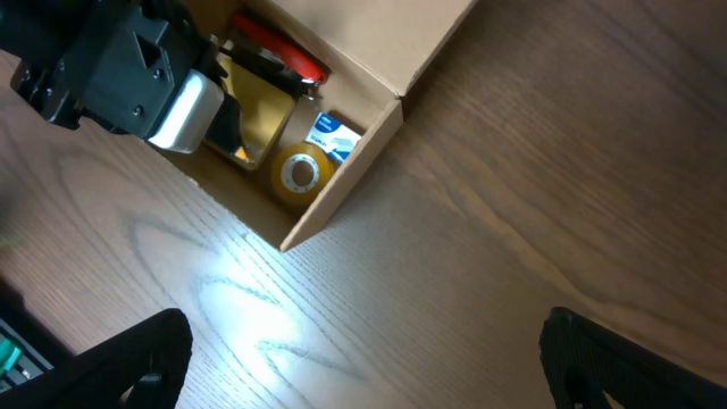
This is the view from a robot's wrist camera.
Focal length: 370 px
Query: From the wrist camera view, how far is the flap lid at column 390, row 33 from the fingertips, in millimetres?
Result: 202mm
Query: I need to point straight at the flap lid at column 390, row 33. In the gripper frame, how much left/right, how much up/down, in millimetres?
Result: Right: 18mm, up: 72mm
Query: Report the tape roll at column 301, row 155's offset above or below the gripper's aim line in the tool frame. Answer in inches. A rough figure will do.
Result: Down: 1in
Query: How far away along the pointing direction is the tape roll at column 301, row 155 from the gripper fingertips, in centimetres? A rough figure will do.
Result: 25cm
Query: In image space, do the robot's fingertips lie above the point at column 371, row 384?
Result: Yes
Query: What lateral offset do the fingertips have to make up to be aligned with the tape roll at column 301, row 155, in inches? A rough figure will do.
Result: Left: 2in
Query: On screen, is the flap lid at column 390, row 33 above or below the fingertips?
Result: Above
